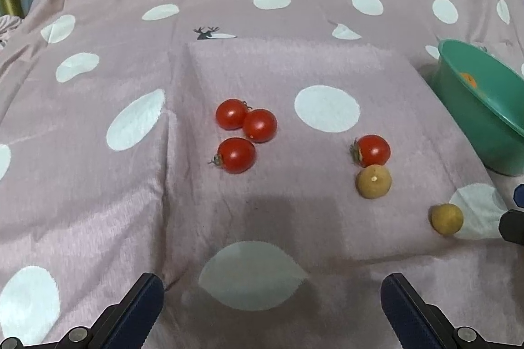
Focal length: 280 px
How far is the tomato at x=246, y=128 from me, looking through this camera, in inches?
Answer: 8.9 inches
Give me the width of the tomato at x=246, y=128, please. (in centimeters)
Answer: 3.0 centimeters
